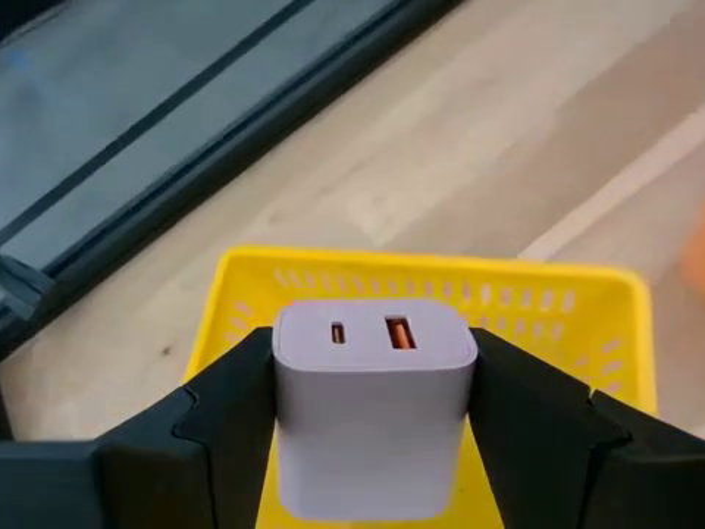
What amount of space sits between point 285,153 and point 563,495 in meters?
0.25

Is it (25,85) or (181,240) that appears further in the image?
(25,85)

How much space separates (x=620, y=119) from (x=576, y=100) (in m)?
0.02

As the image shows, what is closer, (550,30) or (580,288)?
(580,288)

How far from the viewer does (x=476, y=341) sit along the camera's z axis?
10.3 cm

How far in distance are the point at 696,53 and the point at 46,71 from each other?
2.21 metres

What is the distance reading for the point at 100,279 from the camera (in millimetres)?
269

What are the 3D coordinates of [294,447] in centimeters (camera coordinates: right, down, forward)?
(-1.2, 3.7, 9.6)

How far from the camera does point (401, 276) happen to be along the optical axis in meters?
0.19

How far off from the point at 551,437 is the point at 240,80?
1634 mm

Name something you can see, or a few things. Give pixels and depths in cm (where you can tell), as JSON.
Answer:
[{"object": "pale pink-white block", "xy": [372, 397], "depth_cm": 9.1}, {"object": "yellow basket", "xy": [436, 294]}]

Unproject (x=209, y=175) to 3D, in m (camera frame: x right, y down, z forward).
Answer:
(-0.084, -0.052, 0.275)

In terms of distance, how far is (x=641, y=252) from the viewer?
0.715 feet

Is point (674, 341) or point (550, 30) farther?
point (550, 30)

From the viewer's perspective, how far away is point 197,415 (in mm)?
64

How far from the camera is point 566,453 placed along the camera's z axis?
72mm

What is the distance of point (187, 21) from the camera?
1.74 metres

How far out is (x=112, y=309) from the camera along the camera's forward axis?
26.3 cm
